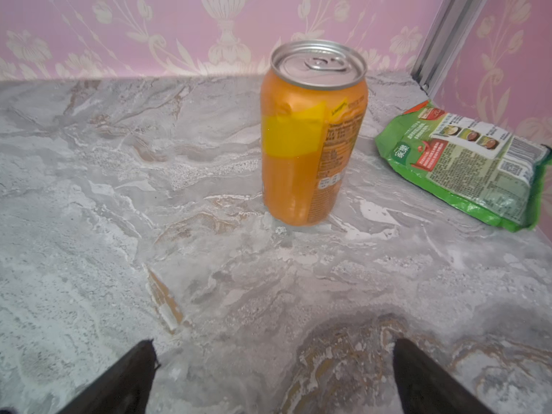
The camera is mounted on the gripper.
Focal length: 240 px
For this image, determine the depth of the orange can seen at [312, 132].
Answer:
13.4 centimeters.
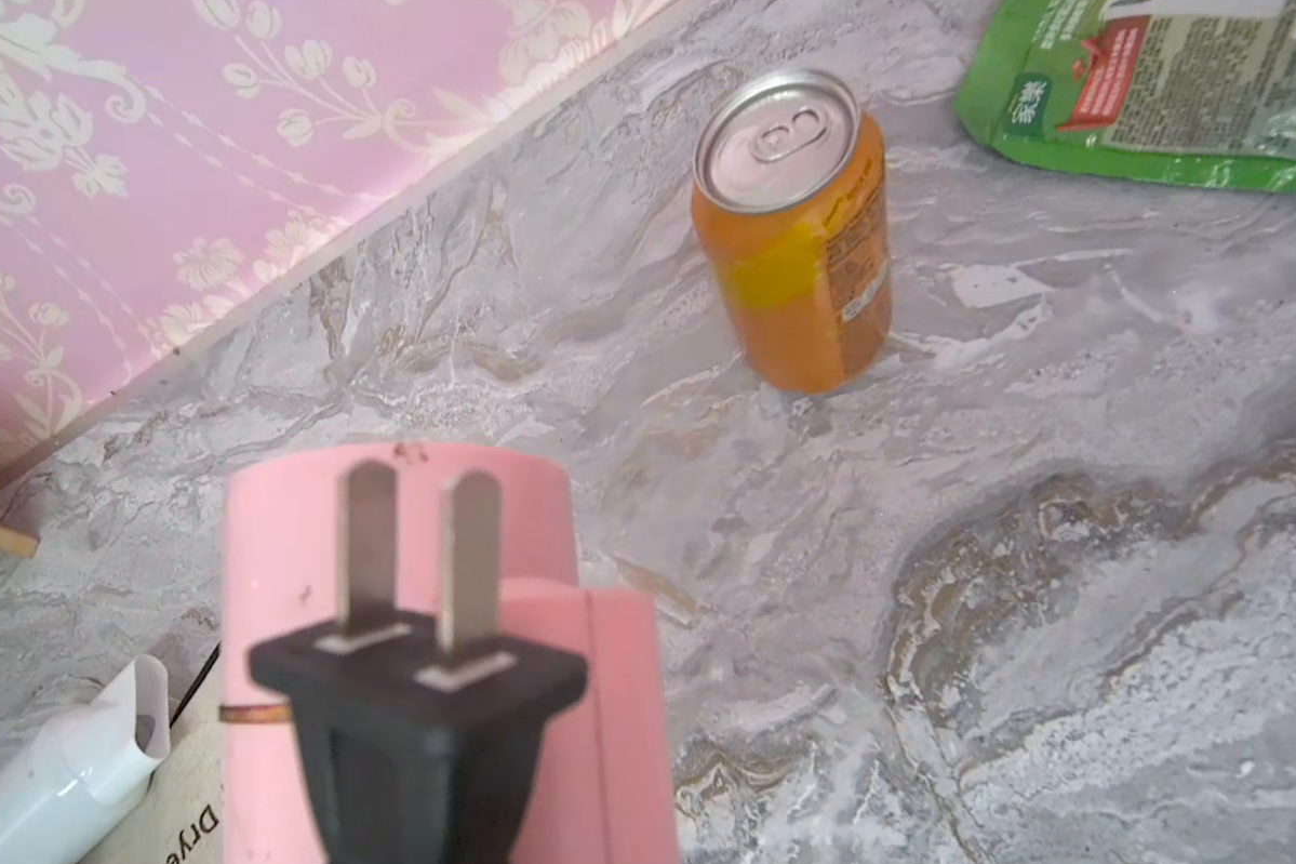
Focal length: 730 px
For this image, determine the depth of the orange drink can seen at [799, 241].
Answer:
24.0 centimeters.
